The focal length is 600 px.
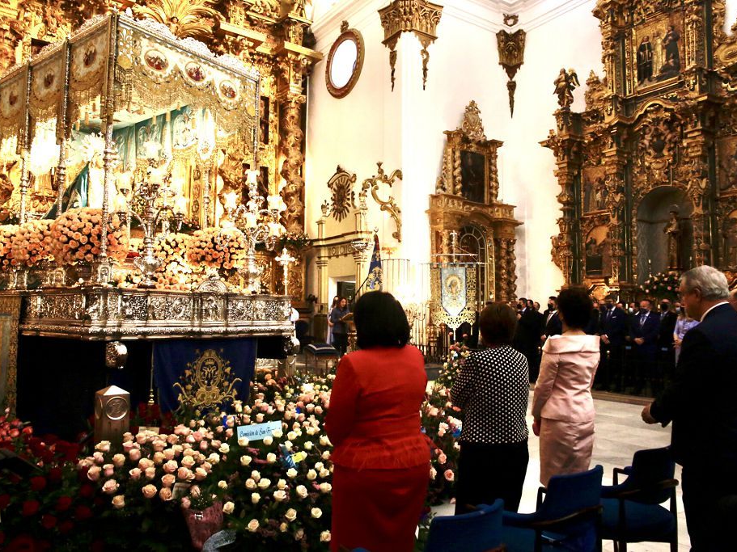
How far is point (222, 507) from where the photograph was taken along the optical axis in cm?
358

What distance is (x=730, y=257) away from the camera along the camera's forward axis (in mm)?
12691

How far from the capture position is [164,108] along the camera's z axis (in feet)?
23.4

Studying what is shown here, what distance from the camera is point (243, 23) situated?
17235mm

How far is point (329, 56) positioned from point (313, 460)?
1598cm

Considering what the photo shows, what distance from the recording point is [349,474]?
2533 millimetres

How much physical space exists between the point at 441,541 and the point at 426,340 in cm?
1271

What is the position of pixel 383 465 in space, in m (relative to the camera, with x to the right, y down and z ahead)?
(0.06, 0.80, 2.52)

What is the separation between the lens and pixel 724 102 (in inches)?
506

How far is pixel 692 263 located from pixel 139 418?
1234cm

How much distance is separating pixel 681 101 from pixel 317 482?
12.9 metres

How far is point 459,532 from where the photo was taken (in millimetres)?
2332

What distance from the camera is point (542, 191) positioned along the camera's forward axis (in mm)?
16779

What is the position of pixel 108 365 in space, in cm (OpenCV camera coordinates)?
(-231, 80, 539)

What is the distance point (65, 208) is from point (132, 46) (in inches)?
157

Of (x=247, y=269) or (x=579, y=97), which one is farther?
(x=579, y=97)

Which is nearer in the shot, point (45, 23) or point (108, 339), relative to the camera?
point (108, 339)

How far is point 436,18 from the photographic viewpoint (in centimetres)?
1561

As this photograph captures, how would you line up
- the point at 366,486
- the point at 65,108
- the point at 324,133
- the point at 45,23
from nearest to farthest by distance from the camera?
the point at 366,486 → the point at 65,108 → the point at 45,23 → the point at 324,133

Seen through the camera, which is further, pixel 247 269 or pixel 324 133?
pixel 324 133

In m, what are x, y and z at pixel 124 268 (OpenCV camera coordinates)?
(-2.90, -0.09, 7.19)

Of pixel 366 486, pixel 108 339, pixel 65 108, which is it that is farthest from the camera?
pixel 65 108

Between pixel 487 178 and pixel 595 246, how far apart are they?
3.47m
